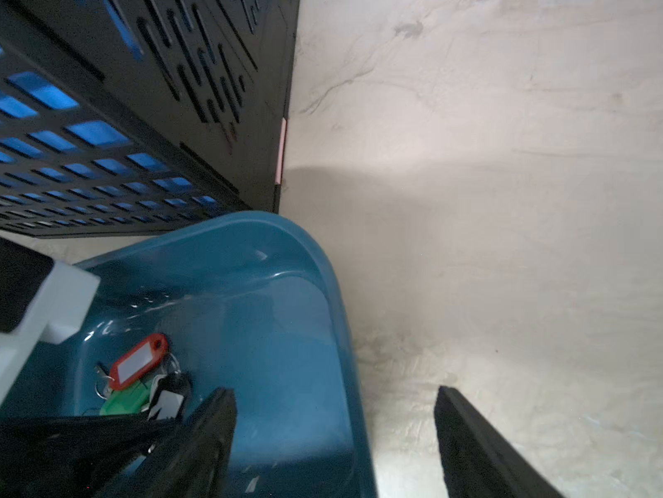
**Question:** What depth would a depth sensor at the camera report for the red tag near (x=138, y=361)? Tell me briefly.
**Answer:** 20.5 centimetres, roughly.

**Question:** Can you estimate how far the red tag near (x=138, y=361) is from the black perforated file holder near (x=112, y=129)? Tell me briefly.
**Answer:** Around 16.1 centimetres.

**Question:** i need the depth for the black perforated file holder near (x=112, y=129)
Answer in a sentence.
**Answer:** Its depth is about 11.3 centimetres.

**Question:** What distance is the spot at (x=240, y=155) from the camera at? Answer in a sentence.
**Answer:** That's 16.6 centimetres.

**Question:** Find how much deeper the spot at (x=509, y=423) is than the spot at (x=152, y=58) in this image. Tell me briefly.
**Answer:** Looks like 3.9 centimetres.

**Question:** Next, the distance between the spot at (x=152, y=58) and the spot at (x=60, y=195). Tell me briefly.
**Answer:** About 12.9 centimetres.

